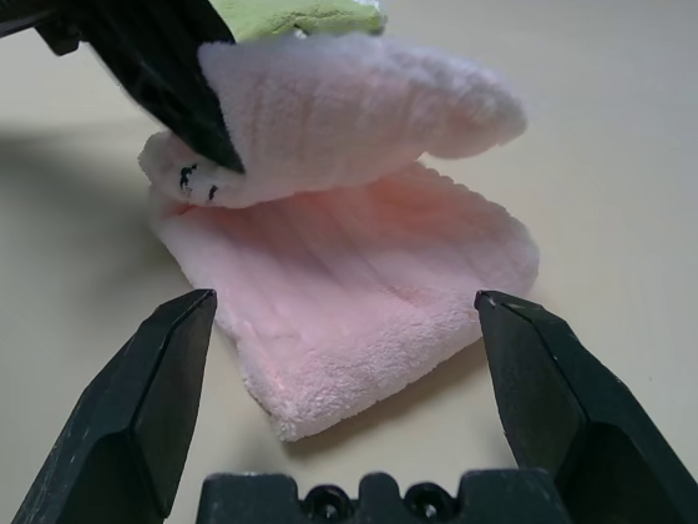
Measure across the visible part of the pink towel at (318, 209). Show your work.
True size ≈ 12.6 cm
Edge pixels: (192, 284), (511, 96)
Apparent size = √((511 − 192)² + (284 − 96)²) = 370 px
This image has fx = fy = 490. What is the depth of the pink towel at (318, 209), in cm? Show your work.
Depth = focal length × true size ÷ apparent size = 490 × 12.6 ÷ 370 = 16.7 cm
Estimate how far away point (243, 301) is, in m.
0.175
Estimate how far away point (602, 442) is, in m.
0.077
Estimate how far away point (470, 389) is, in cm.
16.5
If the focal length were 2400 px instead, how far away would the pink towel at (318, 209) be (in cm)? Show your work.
Depth = focal length × true size ÷ apparent size = 2400 × 12.6 ÷ 370 = 81.7 cm
